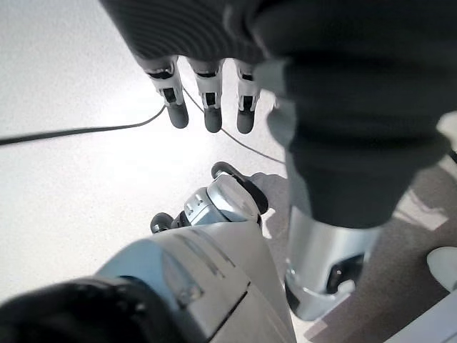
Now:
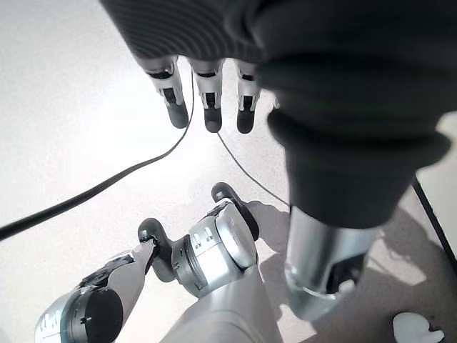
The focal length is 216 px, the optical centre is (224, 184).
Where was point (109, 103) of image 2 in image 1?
[95, 112]
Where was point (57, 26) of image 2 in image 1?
[28, 50]
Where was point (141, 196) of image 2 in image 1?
[147, 194]
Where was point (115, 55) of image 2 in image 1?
[88, 63]
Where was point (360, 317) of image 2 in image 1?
[391, 263]
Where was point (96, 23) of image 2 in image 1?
[63, 37]
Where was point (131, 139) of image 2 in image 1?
[124, 142]
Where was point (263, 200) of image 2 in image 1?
[266, 170]
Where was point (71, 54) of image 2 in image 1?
[47, 74]
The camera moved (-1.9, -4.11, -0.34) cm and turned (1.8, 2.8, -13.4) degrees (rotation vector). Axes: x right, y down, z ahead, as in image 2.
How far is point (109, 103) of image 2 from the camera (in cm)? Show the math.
In image 1: (95, 112)
Lens distortion: small
Corrected for the turn = (95, 112) rotated by (-1.8, -2.8, 13.4) degrees = (102, 88)
Shift in y = 88 - 103 = -15 px
Pixels from centre = 88 - 184 = -96 px
Depth = (focal length * move down - pixels from centre * move ahead) / shift = (216 * (-4.11) - (-96) * (-0.34)) / (-15) = (-887.76 - 32.64) / (-15) = -920.4 / (-15) = 61.4 cm
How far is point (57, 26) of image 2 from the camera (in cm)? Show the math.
In image 1: (28, 50)
Lens distortion: too large to triangulate
Depth ~ 63.0 cm
